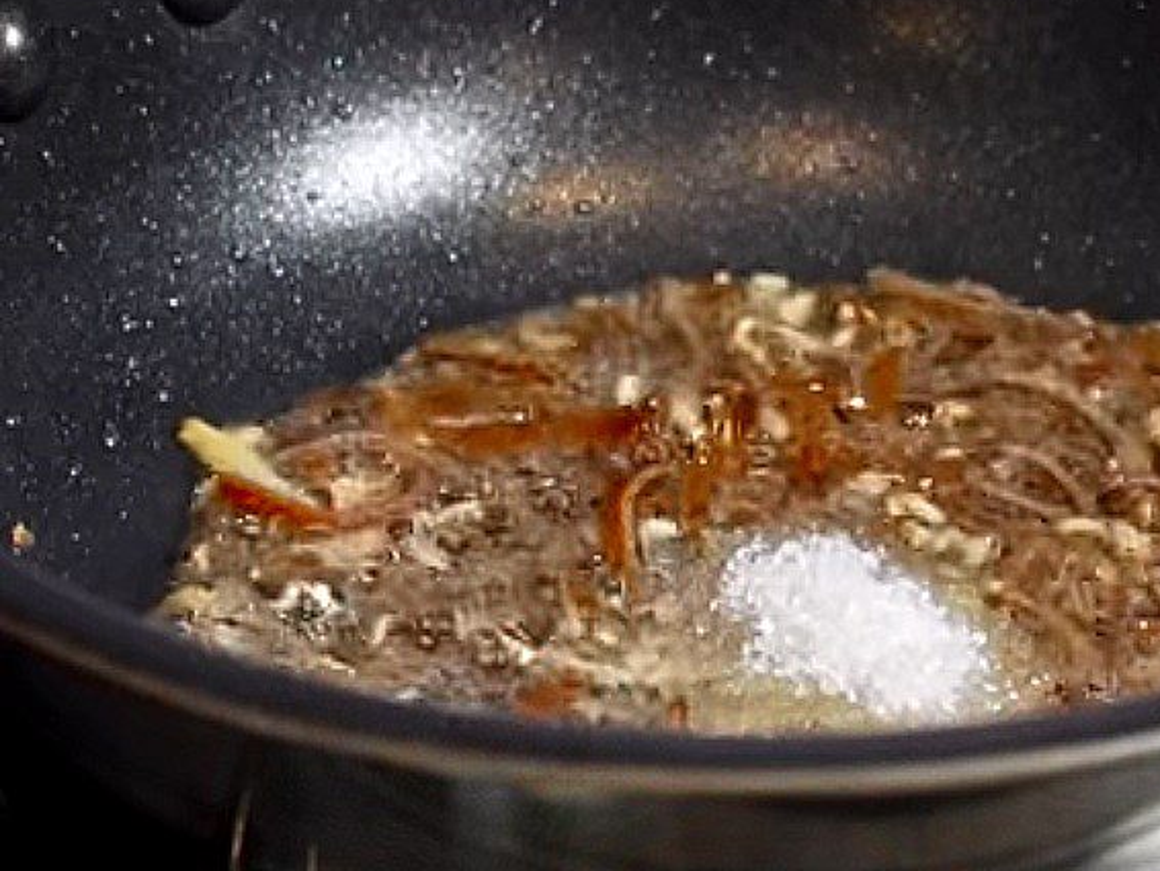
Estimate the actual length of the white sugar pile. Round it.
4 cm
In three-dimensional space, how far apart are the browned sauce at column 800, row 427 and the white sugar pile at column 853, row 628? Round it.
5 cm
